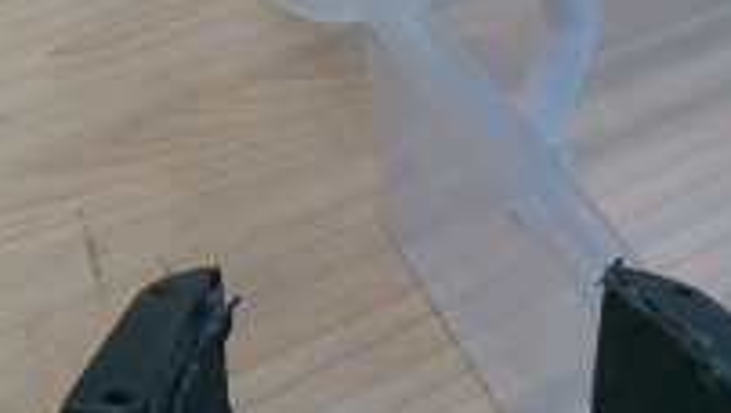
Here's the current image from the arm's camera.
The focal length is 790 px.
Q1. What's the camera's distance to the point at (x=121, y=230)?
A1. about 25.3 cm

Q2. Is distance camera to the point at (x=34, y=316) smaller than 40 cm? Reply YES or NO.
A2. YES

Q3. Depth-wise, the point at (x=493, y=34) or the point at (x=425, y=175): which comes first?
A3. the point at (x=425, y=175)

Q4. the camera and the point at (x=367, y=288) more than 10 cm apart? Reply YES or NO.
A4. YES

Q5. Tell me the distance from the viewpoint to the point at (x=19, y=385).
A5. about 22.1 cm

Q6. The point at (x=34, y=316) is how far from the point at (x=204, y=143)?
A6. about 8.2 cm

